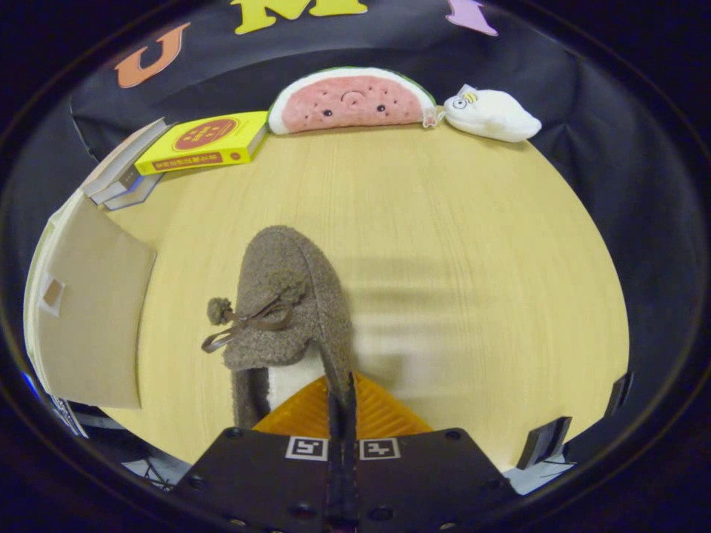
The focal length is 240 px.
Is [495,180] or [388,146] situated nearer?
[495,180]

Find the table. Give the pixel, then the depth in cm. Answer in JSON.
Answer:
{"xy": [464, 244], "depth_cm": 23.6}

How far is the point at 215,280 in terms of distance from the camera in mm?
219

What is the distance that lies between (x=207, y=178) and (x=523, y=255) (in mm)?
484

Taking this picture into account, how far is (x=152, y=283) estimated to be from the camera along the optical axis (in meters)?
0.220

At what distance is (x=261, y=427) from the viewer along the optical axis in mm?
73

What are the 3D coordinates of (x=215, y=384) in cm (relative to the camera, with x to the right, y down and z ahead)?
(-12.5, 12.1, 16.1)

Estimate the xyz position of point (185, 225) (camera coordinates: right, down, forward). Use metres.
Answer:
(-0.238, -0.068, 0.268)

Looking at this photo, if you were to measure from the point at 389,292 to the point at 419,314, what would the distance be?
0.035 meters

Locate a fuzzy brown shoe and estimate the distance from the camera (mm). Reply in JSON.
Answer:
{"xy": [290, 303], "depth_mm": 143}

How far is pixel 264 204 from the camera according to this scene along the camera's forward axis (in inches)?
10.91

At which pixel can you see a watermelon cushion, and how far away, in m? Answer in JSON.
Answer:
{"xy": [349, 100], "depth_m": 0.297}

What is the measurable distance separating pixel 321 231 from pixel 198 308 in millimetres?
161

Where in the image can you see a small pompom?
[218,311]

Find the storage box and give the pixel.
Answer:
(87, 311)

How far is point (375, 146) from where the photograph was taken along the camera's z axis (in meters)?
0.336

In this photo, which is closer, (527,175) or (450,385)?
(450,385)

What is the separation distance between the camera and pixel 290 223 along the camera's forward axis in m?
0.257

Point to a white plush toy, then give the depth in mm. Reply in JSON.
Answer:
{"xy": [492, 115], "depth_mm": 274}

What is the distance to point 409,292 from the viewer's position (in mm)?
208

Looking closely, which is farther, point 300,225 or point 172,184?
point 172,184

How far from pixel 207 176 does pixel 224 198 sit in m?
0.100

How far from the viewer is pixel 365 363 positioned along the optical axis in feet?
0.570
